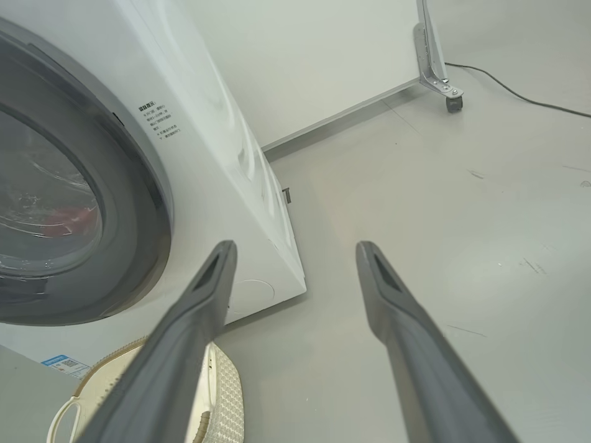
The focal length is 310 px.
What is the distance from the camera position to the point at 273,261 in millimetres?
517

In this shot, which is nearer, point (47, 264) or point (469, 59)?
point (47, 264)

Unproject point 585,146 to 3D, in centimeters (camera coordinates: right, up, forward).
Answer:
(59.6, 15.5, 62.9)

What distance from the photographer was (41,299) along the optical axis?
1.410 ft

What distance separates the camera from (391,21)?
826mm

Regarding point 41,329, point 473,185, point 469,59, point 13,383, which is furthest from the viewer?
point 469,59

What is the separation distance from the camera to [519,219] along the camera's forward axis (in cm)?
57.3

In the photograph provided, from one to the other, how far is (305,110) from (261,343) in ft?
2.297

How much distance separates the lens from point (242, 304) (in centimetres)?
57.1

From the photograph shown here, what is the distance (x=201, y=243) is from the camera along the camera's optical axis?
0.461 metres

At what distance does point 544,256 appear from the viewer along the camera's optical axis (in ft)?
1.665

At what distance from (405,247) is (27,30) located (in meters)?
0.637

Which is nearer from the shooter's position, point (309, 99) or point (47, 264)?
point (47, 264)

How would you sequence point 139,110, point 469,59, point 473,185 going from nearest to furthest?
point 139,110
point 473,185
point 469,59

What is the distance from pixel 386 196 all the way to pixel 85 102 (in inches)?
24.63

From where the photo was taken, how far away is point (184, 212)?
1.384 feet

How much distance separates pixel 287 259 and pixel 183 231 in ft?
0.604

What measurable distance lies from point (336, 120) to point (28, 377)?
3.963 feet

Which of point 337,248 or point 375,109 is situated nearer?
point 337,248

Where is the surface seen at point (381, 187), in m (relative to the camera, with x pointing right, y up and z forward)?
(0.212, 0.084, 0.772)

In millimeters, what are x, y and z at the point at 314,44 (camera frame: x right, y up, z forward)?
(52, 486, 834)

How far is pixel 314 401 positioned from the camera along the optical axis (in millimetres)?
472

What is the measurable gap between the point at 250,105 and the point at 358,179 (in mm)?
395
